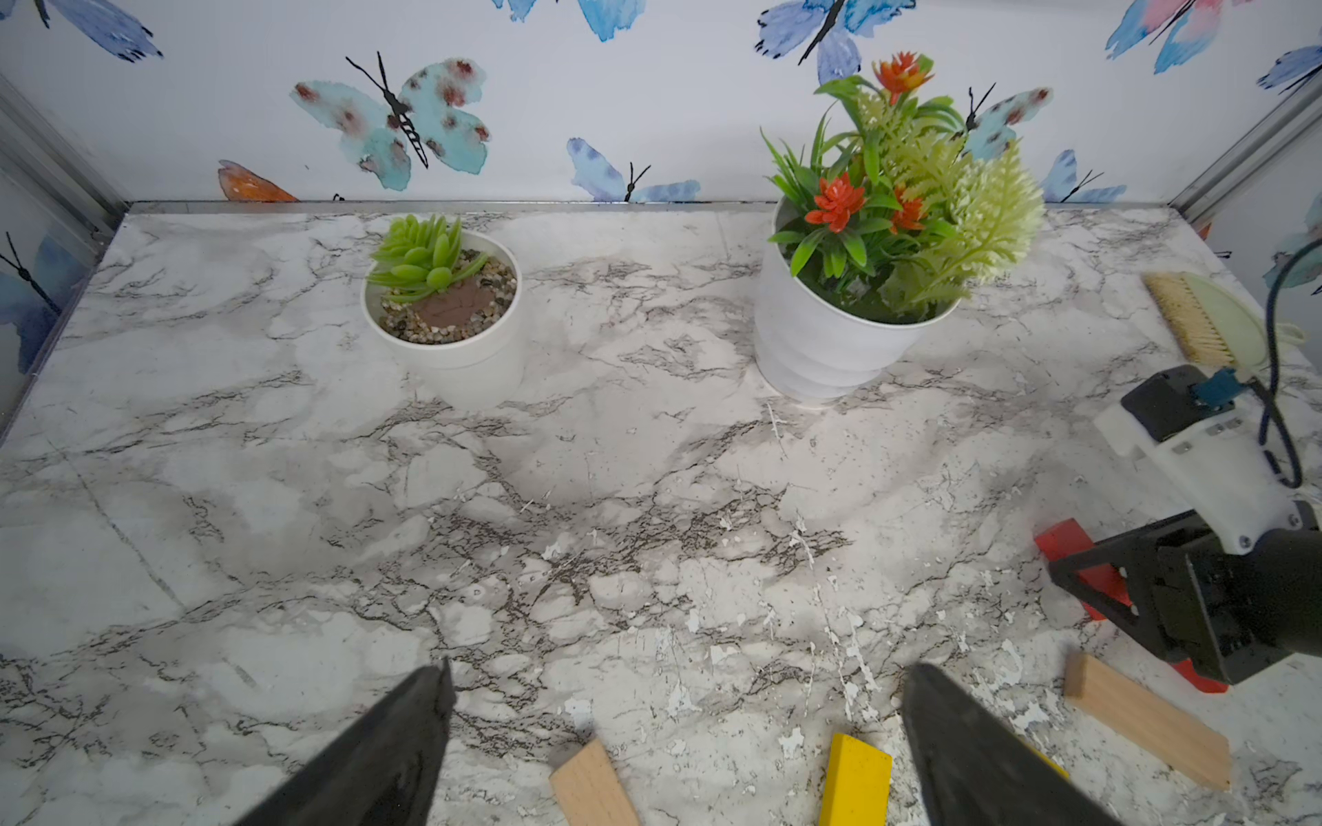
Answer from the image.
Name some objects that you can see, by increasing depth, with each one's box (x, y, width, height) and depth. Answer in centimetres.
- wooden block: [550, 740, 90, 86], 24.1 cm
- white potted flower plant: [755, 54, 288, 350], 24.8 cm
- yellow block: [819, 734, 73, 92], 25.6 cm
- white potted succulent: [361, 215, 168, 195], 28.1 cm

